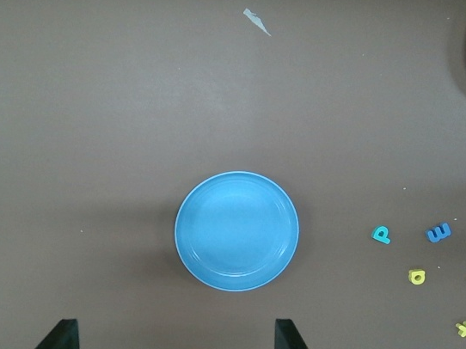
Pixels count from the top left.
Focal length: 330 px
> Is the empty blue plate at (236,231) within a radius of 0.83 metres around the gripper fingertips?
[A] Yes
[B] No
A
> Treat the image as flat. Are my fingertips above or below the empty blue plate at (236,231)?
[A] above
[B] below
B
